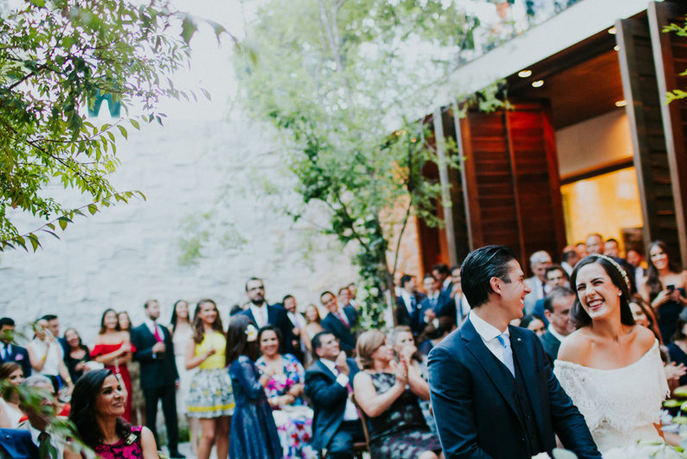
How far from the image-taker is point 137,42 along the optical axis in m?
2.11

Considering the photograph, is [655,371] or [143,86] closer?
[143,86]

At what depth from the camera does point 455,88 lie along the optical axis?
11.0m

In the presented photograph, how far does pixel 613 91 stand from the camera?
1196 cm

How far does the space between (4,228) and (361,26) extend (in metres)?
10.2

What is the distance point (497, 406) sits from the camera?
2.62 m

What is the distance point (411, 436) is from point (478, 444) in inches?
96.8

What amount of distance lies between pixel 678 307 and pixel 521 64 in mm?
5046

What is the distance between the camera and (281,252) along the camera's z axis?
13894 mm

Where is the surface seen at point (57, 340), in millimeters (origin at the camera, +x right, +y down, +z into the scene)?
(-3739, 1455, 9065)

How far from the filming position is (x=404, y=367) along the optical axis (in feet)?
15.7

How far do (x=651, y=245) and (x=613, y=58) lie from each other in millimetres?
4223

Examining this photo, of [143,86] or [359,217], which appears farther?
[359,217]

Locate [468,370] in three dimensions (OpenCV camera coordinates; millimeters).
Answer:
(494, 555, 2654)

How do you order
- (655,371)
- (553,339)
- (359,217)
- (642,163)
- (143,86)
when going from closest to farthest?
(143,86) < (655,371) < (553,339) < (642,163) < (359,217)

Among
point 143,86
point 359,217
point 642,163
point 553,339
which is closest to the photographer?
point 143,86

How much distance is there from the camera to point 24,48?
2120 mm

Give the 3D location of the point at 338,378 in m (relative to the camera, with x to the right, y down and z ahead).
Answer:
(-0.04, 1.25, 5.69)

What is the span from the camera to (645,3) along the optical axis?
8.19m

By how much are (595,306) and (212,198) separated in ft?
36.9

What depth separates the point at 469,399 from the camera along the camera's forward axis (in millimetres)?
2642

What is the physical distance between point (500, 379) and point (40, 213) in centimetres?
186

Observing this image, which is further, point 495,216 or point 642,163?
point 495,216
